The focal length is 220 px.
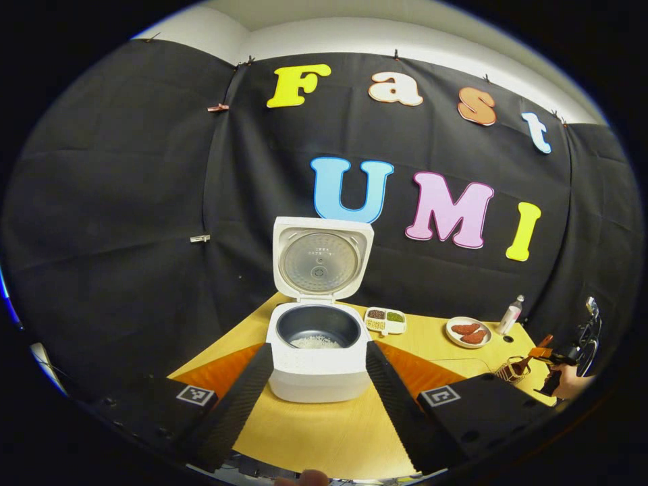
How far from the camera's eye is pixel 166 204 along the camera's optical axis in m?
0.70

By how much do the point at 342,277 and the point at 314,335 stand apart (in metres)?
0.21

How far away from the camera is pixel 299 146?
2.633ft

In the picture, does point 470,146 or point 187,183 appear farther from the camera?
point 187,183

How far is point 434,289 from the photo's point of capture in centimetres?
80.2

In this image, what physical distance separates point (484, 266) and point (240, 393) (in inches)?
37.76

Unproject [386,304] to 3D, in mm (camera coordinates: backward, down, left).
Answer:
(-882, 302, -275)

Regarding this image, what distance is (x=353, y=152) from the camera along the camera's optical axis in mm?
774

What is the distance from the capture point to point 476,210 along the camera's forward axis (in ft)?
2.27

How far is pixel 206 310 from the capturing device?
3.139ft

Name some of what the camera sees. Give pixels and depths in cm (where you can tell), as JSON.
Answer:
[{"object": "white rice cooker", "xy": [319, 374], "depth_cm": 30.0}, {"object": "holder", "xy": [515, 370]}]

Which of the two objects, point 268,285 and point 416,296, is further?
point 268,285

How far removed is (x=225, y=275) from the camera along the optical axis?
0.99m

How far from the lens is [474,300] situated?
2.457 feet

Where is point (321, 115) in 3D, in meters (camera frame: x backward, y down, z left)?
(-0.752, -0.601, 0.005)

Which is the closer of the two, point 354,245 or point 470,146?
point 354,245

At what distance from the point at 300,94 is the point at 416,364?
1.05m

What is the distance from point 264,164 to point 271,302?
0.66 meters
